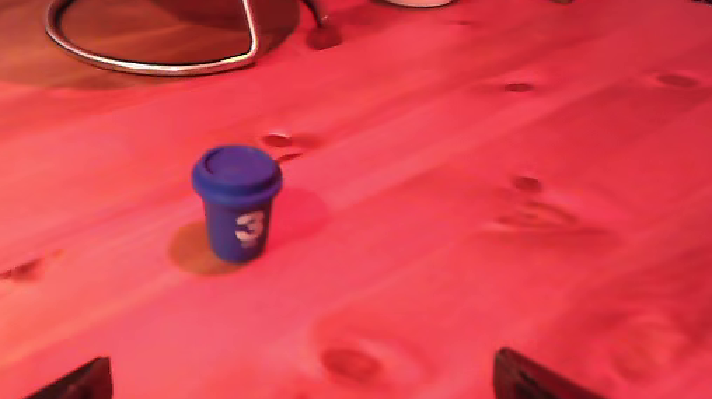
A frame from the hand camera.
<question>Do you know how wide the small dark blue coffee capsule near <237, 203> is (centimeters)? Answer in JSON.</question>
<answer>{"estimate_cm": 3}</answer>
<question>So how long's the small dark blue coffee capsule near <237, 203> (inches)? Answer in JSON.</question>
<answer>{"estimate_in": 2}</answer>
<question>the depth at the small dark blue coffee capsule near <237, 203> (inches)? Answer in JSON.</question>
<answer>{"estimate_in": 9}</answer>
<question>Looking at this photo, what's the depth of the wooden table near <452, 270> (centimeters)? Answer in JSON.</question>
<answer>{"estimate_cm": 26}</answer>
